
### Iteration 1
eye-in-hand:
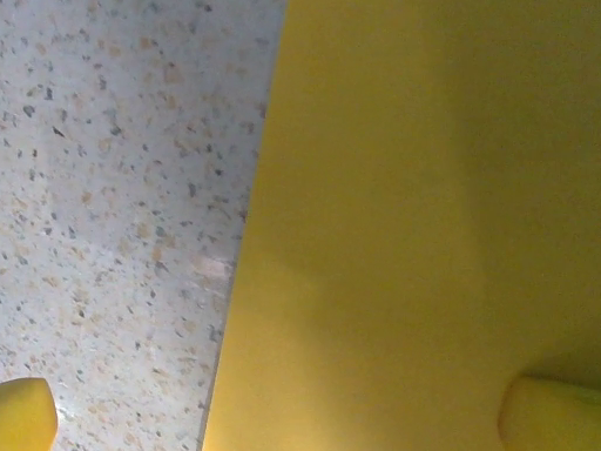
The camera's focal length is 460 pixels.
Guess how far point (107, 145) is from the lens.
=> approximately 11.6 centimeters
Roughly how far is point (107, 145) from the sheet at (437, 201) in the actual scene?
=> approximately 8.2 centimeters

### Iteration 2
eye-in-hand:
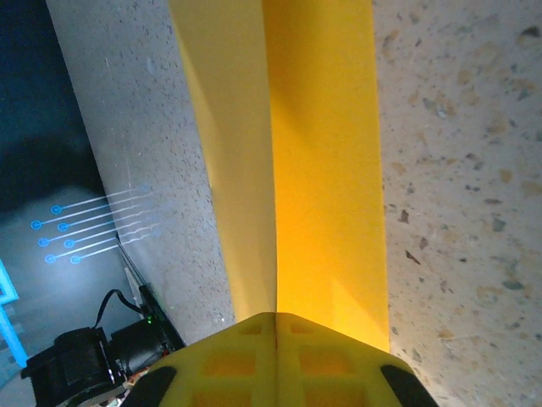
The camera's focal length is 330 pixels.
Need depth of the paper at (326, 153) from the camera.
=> approximately 9.1 centimeters
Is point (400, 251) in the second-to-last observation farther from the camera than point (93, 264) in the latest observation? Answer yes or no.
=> no

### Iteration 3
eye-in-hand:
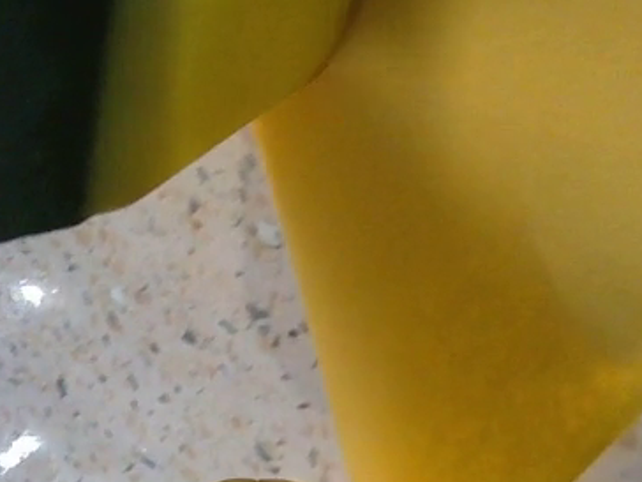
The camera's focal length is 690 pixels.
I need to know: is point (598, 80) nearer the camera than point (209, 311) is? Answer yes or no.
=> yes
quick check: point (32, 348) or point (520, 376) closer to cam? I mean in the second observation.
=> point (520, 376)

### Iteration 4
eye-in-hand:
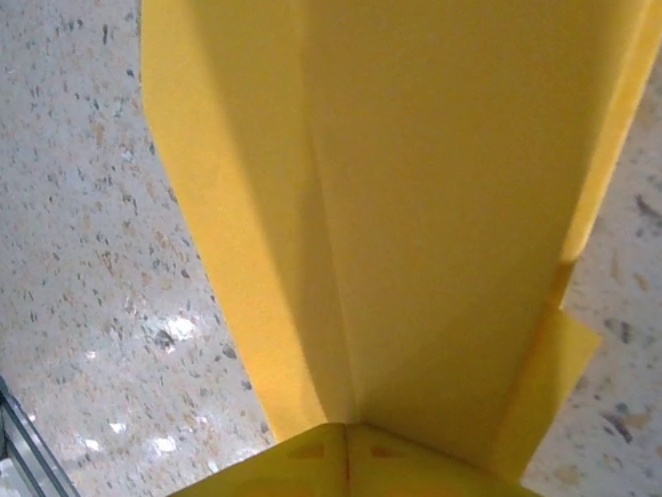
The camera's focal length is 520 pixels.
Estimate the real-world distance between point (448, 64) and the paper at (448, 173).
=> approximately 1.3 centimeters
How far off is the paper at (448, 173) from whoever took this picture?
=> approximately 6.5 centimeters
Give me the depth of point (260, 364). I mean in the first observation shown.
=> approximately 11.4 centimeters
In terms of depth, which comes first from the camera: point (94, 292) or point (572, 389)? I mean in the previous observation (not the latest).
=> point (572, 389)

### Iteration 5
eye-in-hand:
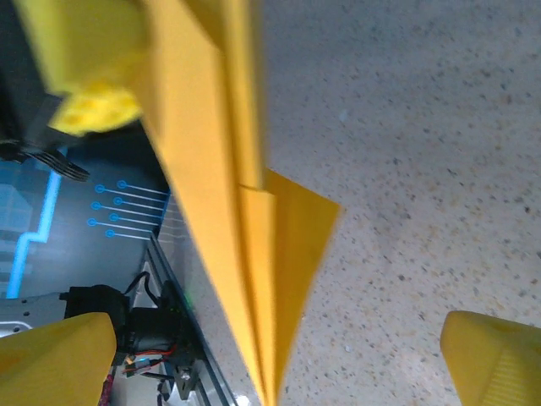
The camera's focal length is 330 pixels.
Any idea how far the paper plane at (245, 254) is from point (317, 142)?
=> approximately 19.8 centimeters
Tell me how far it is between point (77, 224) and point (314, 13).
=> approximately 60.9 centimeters
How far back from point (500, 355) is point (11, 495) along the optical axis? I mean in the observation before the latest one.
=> approximately 22.7 centimeters
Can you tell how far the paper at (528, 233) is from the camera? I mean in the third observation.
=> approximately 7.9 centimeters
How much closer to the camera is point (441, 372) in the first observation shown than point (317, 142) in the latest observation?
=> 19.6 centimeters
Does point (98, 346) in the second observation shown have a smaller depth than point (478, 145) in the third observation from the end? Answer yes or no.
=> no
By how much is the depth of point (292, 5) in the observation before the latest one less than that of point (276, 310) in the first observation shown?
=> 3.1 centimeters
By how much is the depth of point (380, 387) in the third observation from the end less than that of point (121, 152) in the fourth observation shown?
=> 3.2 centimeters
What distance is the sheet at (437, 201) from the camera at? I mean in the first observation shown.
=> approximately 8.9 centimeters
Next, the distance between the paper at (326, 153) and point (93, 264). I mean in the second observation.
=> approximately 73.5 centimeters
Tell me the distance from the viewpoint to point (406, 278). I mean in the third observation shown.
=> approximately 8.9 centimeters
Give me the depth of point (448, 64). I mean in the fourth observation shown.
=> approximately 6.2 centimeters
